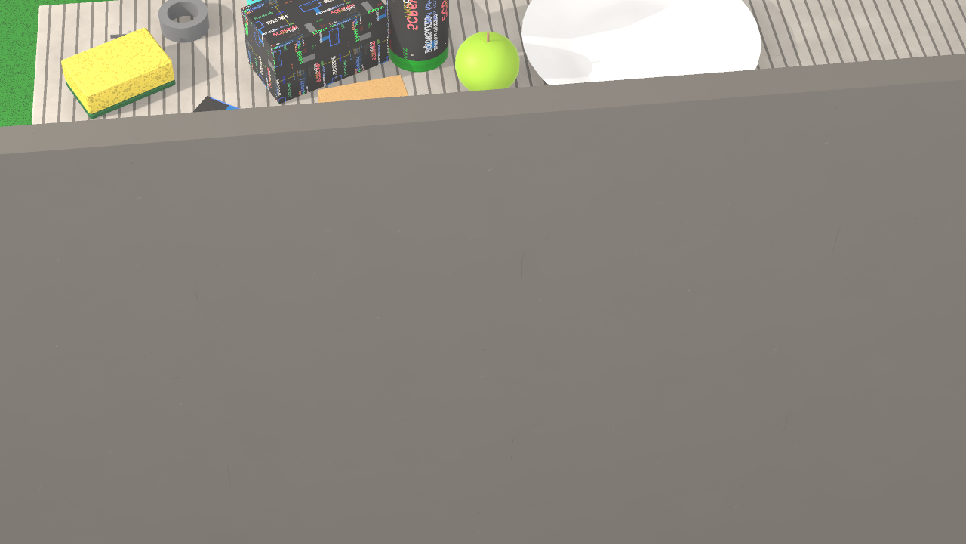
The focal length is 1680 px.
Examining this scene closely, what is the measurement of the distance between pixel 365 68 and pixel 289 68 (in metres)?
0.090

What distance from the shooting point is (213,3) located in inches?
68.26

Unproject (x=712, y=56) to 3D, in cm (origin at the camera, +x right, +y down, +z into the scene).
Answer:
(23.0, -21.7, 168.7)

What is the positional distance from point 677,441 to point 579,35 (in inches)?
26.11

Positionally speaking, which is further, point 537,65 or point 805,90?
point 537,65

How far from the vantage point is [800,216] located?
0.979 m

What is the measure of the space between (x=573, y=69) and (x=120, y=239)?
0.823 metres

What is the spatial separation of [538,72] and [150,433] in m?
0.706

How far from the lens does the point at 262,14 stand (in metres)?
1.615

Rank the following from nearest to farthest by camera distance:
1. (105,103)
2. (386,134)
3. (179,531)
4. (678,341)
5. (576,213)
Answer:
(386,134) → (576,213) → (678,341) → (179,531) → (105,103)

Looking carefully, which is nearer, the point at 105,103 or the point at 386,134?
the point at 386,134

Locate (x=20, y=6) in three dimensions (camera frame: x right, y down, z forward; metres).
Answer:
(-0.860, -0.494, 3.121)

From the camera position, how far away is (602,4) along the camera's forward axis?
1.736 meters

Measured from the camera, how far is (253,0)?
65.64 inches

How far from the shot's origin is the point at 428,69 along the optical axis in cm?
167.2

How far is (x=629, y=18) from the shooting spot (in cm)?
172.4

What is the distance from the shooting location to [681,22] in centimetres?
172.1
